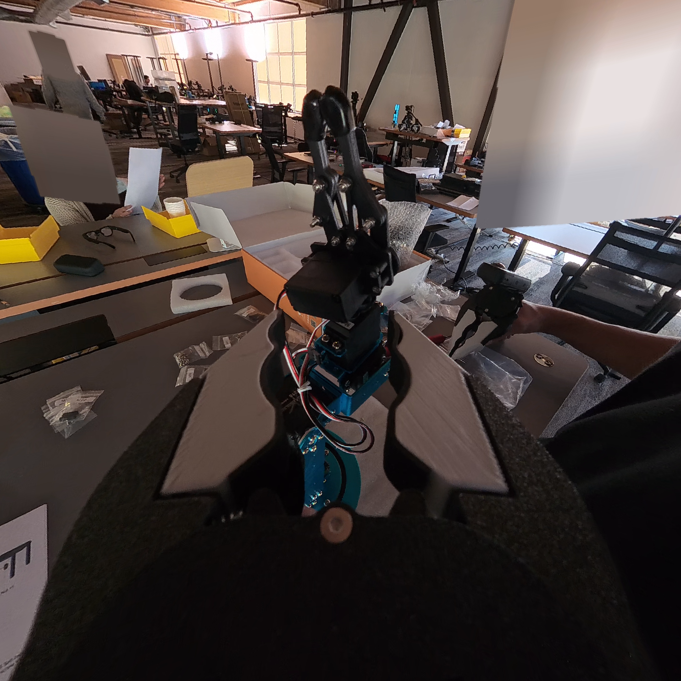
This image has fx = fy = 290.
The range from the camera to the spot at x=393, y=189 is two thousand three hundred sixty-seven millimetres.
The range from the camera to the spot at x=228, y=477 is sixty-three millimetres.
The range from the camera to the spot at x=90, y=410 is four hundred eight millimetres.
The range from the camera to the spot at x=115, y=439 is three hundred eighty-three millimetres.
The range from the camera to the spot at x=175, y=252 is one thousand three hundred fifty-five millimetres.
